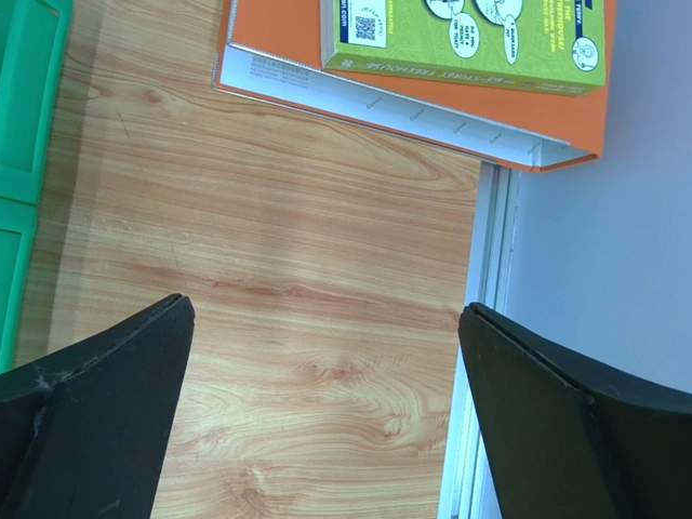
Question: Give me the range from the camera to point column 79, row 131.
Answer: ~278 millimeters.

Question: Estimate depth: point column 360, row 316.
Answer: ~353 millimeters.

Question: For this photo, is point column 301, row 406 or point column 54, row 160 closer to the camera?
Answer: Point column 54, row 160.

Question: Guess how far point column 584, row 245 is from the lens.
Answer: ~386 millimeters.

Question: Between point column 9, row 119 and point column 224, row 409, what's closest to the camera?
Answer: Point column 9, row 119.

